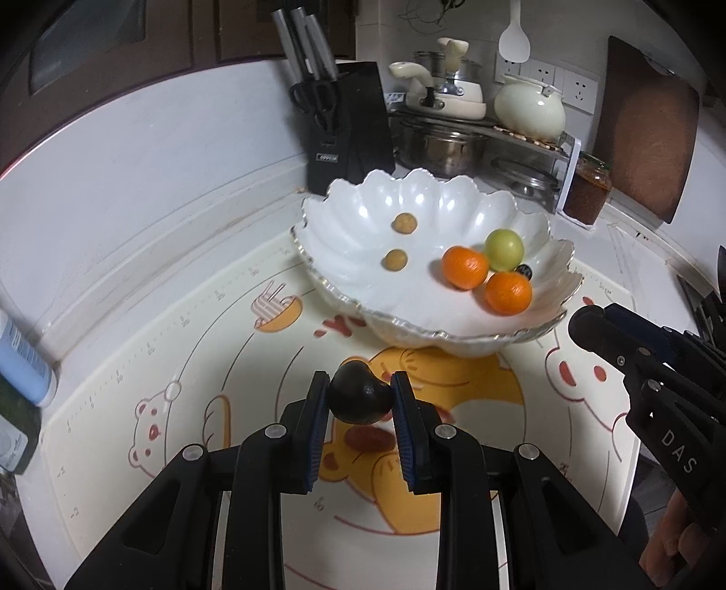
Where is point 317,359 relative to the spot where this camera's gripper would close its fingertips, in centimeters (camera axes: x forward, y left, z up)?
(9.4, 3.4, -0.7)

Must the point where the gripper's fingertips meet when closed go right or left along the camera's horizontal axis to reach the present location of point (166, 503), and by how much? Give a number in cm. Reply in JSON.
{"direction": "left", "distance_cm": 4.9}

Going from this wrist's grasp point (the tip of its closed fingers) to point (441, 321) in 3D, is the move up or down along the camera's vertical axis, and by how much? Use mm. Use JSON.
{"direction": "up", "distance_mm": 23}

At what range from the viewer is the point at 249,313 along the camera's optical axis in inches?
10.23

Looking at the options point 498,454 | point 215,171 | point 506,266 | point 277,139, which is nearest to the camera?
point 498,454

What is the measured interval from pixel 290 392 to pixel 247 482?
0.15 metres

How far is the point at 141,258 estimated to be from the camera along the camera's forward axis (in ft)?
0.92

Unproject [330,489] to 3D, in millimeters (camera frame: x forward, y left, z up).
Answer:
(153, 19, -117)

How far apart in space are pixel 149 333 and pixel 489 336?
0.32 m

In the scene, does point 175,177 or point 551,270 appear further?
point 175,177

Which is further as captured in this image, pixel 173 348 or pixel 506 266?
pixel 506 266

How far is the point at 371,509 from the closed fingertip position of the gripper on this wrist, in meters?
0.09

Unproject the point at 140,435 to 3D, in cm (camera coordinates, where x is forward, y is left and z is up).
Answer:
(16.4, 18.5, -10.7)

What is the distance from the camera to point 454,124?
1.398 ft

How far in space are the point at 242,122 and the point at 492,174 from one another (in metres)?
0.55

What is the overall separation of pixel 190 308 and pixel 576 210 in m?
0.67

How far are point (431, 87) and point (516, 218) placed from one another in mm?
324

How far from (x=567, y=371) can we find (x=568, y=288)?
0.08m

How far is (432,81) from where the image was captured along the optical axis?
1.215ft

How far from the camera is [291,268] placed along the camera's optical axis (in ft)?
1.01

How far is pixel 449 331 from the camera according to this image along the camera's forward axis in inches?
9.19

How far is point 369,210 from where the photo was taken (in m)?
0.33

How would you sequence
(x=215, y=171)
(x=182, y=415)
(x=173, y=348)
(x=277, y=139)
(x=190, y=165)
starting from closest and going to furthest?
(x=182, y=415)
(x=173, y=348)
(x=190, y=165)
(x=215, y=171)
(x=277, y=139)

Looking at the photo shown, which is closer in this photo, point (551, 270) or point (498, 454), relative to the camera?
point (498, 454)

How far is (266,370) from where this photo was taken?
0.22 metres

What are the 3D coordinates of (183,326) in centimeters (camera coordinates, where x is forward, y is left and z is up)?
(24.7, 18.2, -1.9)

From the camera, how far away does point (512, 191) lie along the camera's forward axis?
0.50 metres
